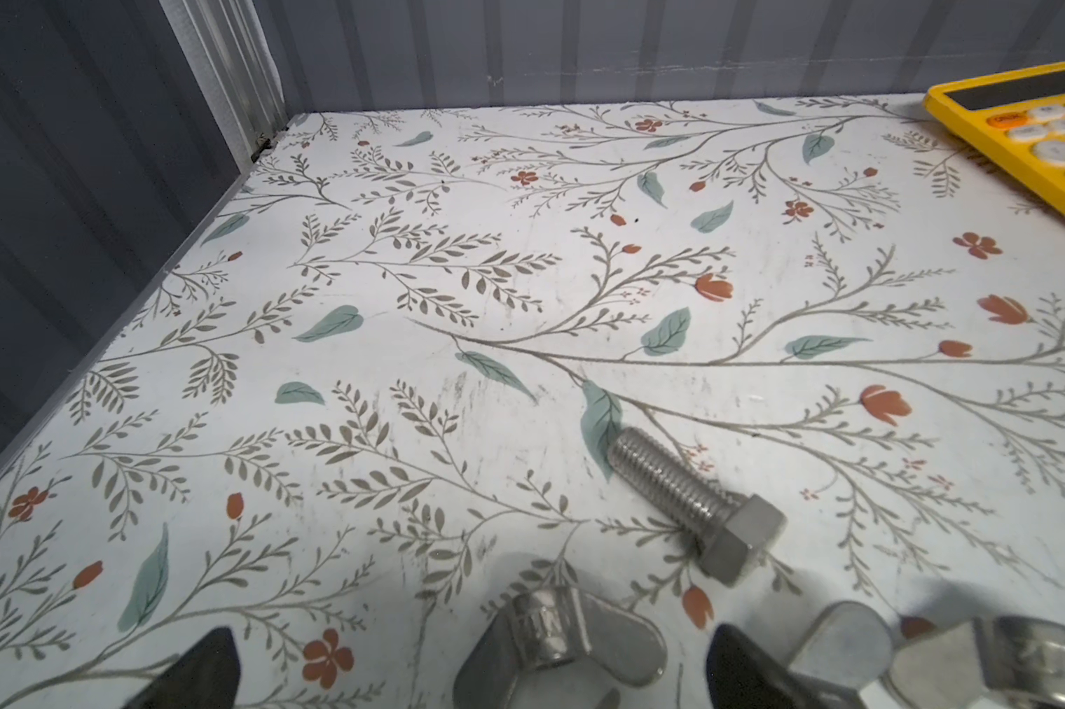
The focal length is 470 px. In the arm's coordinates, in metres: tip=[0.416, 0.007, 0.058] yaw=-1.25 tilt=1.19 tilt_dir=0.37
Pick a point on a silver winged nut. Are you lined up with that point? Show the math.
Silver winged nut: pixel (557, 646)
Going straight down, the gripper lands at: (485, 698)
Gap right in the image ≈ 0.020 m
Gap up in the image ≈ 0.008 m
Image right, in the arm's axes = (cos(yaw), sin(yaw)) = (cos(-1.25), sin(-1.25)) = (0.315, -0.949)
Image up, in the arm's axes = (-sin(yaw), cos(yaw)) = (0.949, 0.315)
Move = gap right * image right + gap up * image up = 0.020 * (0.315, -0.949) + 0.008 * (0.949, 0.315) = (0.014, -0.016) m
Target = tip + move = (0.416, 0.007) + (0.014, -0.016) = (0.430, -0.009) m
Length of the move = sqrt(0.014^2 + (-0.016)^2) = 0.021 m
Lined up (within 0.02 m)? 0.021 >= 0.02, so no
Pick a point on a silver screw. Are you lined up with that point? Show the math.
Silver screw: pixel (694, 505)
Going straight down, the gripper lands at: (485, 698)
Gap right in the image ≈ 0.065 m
Gap up in the image ≈ 0.043 m
Image right, in the arm's axes = (cos(yaw), sin(yaw)) = (cos(-1.25), sin(-1.25)) = (0.315, -0.949)
Image up, in the arm's axes = (-sin(yaw), cos(yaw)) = (0.949, 0.315)
Move = gap right * image right + gap up * image up = 0.065 * (0.315, -0.949) + 0.043 * (0.949, 0.315) = (0.061, -0.048) m
Target = tip + move = (0.416, 0.007) + (0.061, -0.048) = (0.477, -0.041) m
Length of the move = sqrt(0.061^2 + (-0.048)^2) = 0.078 m
Lined up (within 0.02 m)? 0.078 >= 0.02, so no
